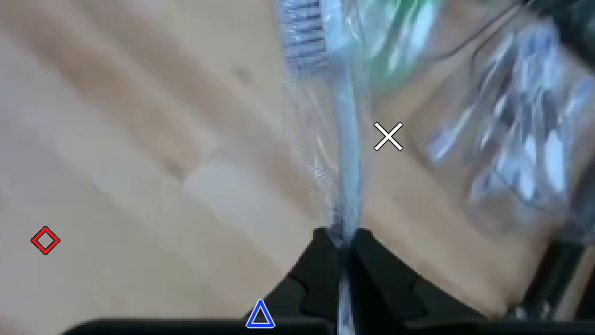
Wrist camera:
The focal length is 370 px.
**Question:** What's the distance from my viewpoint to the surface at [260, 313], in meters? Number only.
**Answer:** 0.061

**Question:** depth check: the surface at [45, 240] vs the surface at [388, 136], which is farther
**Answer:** surface at [388, 136]

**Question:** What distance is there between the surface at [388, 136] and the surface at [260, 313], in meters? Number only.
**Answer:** 0.288

